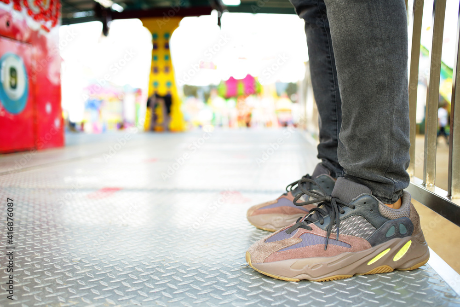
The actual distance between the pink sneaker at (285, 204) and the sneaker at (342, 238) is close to 22 centimeters.
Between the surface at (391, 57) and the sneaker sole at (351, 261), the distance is 33 centimeters.
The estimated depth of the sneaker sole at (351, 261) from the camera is 64 centimeters.
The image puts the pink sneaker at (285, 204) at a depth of 86 centimeters.
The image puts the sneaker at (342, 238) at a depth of 66 centimeters.
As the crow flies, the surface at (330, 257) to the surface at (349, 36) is 36 centimeters.
